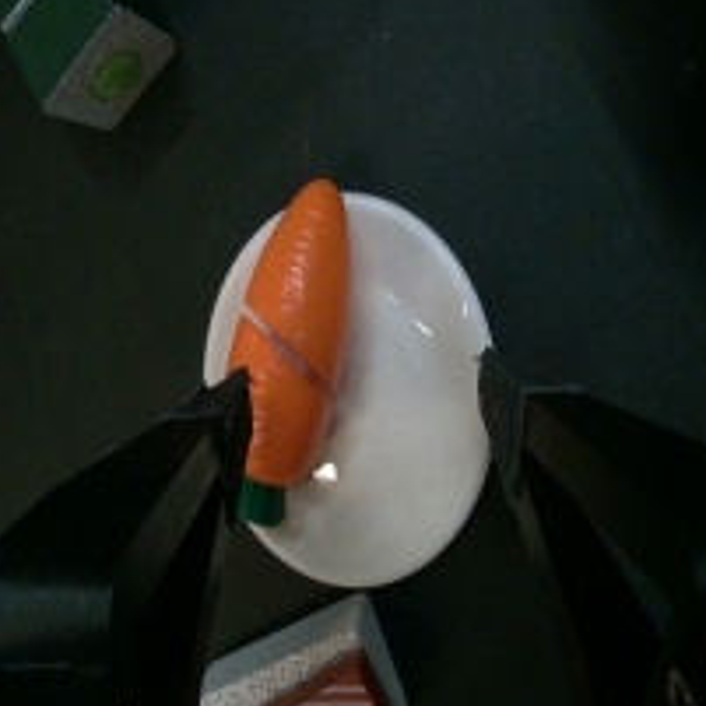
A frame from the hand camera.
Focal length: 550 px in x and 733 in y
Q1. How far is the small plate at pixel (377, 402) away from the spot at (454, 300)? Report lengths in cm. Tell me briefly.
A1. 4.7 cm

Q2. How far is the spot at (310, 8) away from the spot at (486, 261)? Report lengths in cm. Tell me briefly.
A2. 11.7 cm

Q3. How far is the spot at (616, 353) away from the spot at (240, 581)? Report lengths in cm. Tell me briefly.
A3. 19.1 cm

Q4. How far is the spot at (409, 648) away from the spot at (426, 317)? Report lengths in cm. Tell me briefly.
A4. 11.5 cm

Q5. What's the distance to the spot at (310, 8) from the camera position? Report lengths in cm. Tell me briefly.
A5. It's about 24.7 cm away.

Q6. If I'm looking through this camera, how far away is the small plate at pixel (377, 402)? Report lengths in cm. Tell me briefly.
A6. 24.1 cm from the camera.

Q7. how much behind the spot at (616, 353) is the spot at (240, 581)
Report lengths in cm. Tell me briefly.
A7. 4.9 cm.

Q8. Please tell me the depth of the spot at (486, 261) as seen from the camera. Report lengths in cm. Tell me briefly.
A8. Maybe 23.7 cm.

